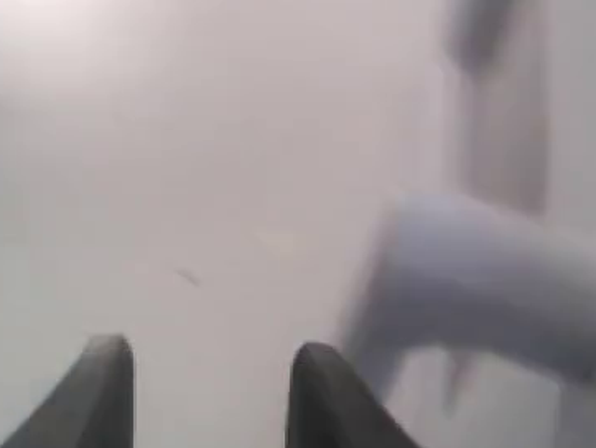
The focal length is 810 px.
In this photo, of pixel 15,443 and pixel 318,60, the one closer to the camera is pixel 15,443.
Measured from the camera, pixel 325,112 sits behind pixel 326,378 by 28 cm.
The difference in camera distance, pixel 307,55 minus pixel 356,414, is 31 cm.
